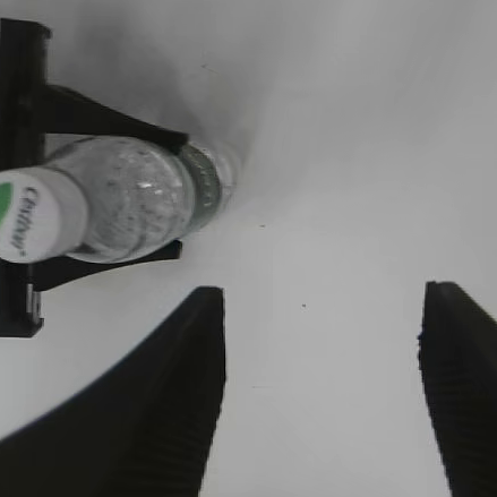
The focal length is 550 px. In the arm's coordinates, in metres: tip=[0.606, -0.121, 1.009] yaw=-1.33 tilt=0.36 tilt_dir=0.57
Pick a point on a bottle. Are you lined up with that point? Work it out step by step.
Bottle: pixel (147, 197)
Where the gripper would land: (361, 219)
Error right in the picture ≈ -0.094 m
Error up in the picture ≈ 0.020 m
Picture right, in the arm's axes = (cos(yaw), sin(yaw)) = (cos(-1.33), sin(-1.33)) = (0.238, -0.971)
Picture up, in the arm's axes = (-sin(yaw), cos(yaw)) = (0.971, 0.238)
Move = error right * picture right + error up * picture up = -0.094 * (0.238, -0.971) + 0.020 * (0.971, 0.238) = (-0.003, 0.096) m
New position = tip + move = (0.606, -0.121) + (-0.003, 0.096) = (0.603, -0.025) m
Distance to move = sqrt((-0.003)^2 + 0.096^2) = 0.096 m
Lined up (within 0.02 m)? 0.096 >= 0.02, so no
